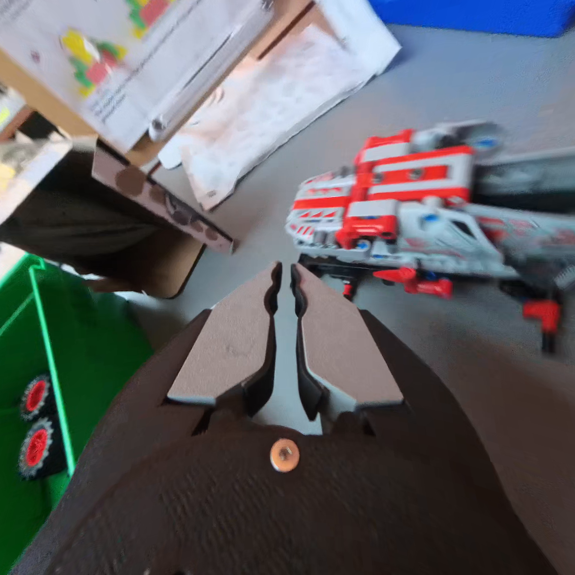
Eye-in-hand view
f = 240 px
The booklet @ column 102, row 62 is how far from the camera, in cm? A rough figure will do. 26 centimeters.
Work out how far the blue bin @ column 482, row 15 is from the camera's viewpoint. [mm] 223 millimeters.
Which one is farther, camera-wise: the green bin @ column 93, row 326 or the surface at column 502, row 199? The green bin @ column 93, row 326.
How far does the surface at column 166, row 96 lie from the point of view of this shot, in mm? 283 millimeters.
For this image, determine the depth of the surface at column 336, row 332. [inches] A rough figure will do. 3 inches.
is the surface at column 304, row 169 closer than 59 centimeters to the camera Yes.
